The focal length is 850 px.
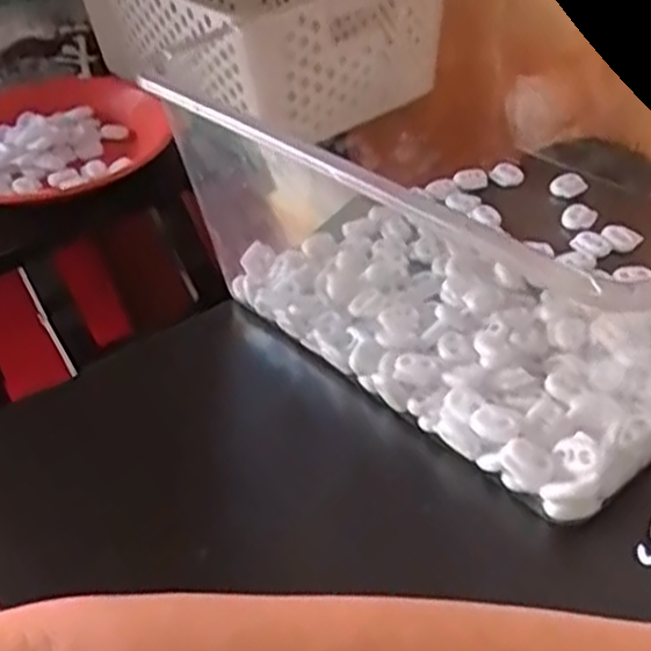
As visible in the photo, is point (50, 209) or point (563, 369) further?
point (50, 209)

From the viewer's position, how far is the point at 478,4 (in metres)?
0.69

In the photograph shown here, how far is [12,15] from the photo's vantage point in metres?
0.94

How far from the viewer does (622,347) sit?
0.44 m

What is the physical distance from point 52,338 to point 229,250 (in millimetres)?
357

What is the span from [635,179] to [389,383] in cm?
26.4

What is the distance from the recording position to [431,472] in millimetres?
409

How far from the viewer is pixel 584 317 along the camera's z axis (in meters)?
0.45

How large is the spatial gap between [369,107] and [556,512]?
1.307ft

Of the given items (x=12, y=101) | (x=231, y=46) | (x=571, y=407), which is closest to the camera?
(x=571, y=407)

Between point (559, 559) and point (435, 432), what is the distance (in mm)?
77

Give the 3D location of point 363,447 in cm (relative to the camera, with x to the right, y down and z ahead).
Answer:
(1.9, 6.1, 42.5)

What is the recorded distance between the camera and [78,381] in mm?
464

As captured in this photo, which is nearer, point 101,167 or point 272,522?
point 272,522

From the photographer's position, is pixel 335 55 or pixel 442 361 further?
pixel 335 55

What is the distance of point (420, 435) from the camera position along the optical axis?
0.42m

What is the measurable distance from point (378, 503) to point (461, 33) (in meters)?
0.44

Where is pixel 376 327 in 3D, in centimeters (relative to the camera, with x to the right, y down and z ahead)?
(2.7, 0.1, 46.2)

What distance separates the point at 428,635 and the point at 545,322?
256mm

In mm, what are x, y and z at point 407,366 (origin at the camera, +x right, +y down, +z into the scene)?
(41, 20, 425)

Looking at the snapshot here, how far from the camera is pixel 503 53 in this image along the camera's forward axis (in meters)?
0.69

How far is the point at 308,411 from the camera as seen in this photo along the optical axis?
1.473ft

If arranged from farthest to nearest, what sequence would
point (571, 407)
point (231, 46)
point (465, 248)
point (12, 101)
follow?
point (12, 101) > point (231, 46) > point (465, 248) > point (571, 407)
